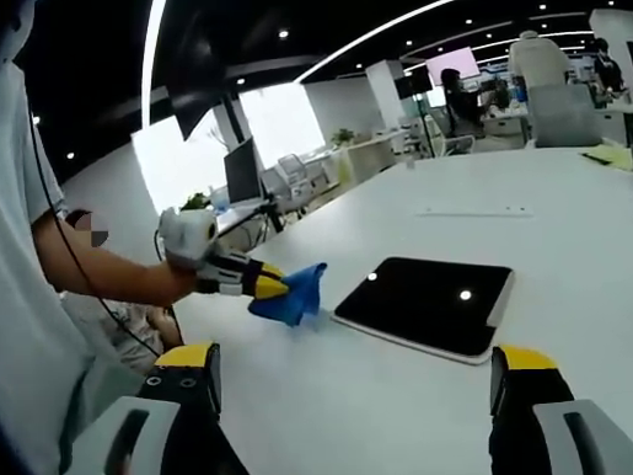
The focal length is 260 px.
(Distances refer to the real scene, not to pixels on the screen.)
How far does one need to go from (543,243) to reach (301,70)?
18.745 ft

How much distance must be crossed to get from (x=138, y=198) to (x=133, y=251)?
0.885 metres

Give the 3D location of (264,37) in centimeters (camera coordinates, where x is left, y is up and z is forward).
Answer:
(88.2, 300.2, 301.7)

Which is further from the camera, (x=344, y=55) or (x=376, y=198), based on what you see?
(x=344, y=55)

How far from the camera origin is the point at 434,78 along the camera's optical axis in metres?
2.366

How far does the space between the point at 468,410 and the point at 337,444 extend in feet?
0.399

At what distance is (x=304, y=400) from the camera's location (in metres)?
0.245

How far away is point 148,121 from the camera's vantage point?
2.989 metres

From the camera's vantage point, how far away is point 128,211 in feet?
11.585

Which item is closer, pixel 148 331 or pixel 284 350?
pixel 284 350

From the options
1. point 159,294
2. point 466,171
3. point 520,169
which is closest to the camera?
point 159,294

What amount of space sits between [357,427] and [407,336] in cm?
12.2

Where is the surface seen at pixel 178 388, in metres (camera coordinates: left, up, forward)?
(0.050, -0.053, 0.071)

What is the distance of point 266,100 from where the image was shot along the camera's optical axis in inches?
186.59

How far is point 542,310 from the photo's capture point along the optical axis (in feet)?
0.646

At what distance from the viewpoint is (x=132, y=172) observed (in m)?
3.512

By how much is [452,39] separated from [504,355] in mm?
6472

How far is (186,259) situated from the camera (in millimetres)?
310

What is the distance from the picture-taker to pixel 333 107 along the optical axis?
537.2 centimetres

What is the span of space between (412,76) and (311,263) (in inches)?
155.17

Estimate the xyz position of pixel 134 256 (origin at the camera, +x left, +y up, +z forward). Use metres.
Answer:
(3.128, -0.339, 3.622)

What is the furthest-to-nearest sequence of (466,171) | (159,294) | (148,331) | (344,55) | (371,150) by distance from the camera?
1. (344,55)
2. (371,150)
3. (148,331)
4. (466,171)
5. (159,294)

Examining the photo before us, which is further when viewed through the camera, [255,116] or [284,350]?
[255,116]
